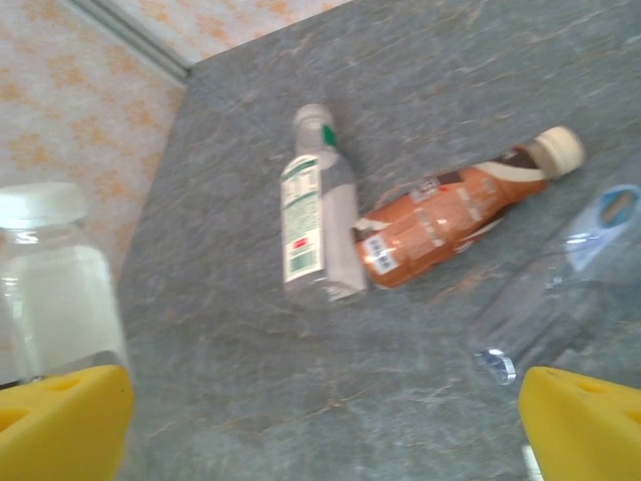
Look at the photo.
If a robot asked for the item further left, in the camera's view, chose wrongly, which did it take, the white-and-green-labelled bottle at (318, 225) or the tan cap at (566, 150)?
the tan cap

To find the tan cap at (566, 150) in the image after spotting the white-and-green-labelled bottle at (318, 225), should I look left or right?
right

